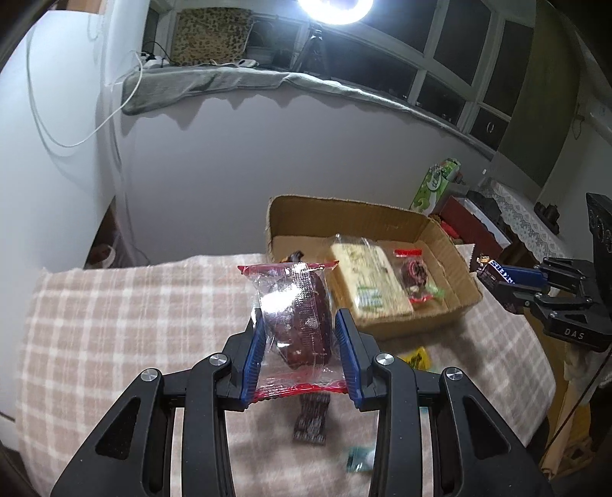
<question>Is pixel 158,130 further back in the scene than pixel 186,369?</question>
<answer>yes</answer>
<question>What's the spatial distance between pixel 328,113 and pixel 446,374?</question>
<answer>662 mm</answer>
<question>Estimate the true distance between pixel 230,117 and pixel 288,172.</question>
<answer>241 mm</answer>
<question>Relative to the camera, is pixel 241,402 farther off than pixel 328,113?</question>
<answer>no</answer>
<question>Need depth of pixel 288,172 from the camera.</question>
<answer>666 mm</answer>
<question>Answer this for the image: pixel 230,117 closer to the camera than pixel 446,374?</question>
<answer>no</answer>
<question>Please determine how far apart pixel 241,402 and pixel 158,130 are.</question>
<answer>624 mm</answer>
